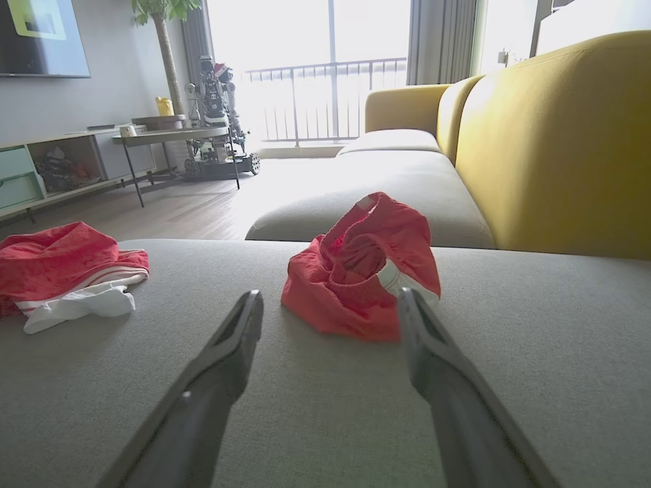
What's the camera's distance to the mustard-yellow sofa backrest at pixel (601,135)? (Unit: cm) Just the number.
48.6
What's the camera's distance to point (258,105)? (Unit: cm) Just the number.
363.5
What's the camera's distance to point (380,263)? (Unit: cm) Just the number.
31.7
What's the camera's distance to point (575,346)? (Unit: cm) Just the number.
28.4
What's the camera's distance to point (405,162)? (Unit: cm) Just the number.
122.3
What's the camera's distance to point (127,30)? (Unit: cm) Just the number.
280.5
